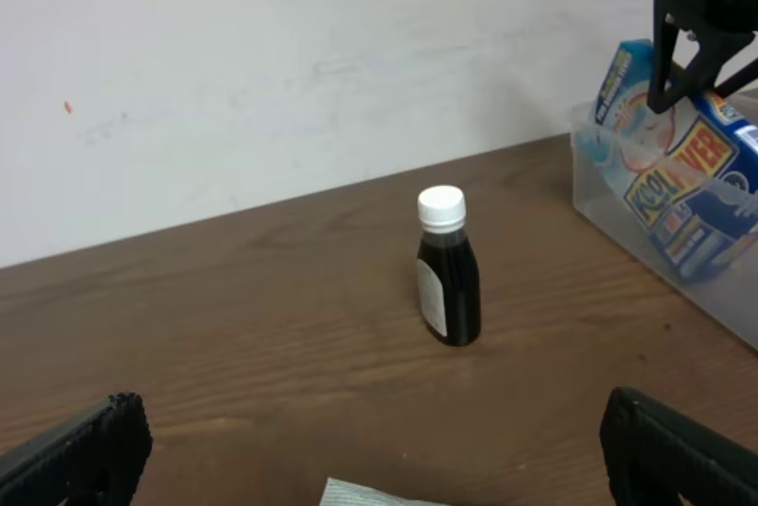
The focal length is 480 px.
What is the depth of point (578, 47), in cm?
59.5
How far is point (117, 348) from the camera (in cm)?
41.2
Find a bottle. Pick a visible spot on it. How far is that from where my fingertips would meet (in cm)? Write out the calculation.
Where the fingertips would meet: pixel (358, 415), depth ≈ 9.5 cm
Bottle: pixel (446, 266), depth ≈ 31.4 cm
Forward = object depth − fingertip depth = 31.4 − 9.5 = 21.9 cm
Right of the fingertips ≈ 5.5 cm
Down from the fingertips ≈ -2.0 cm
Distance = √(forward² + right² + down²) = √(21.9² + 5.5² + (-2.0)²) = 22.7 cm
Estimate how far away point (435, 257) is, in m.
0.31
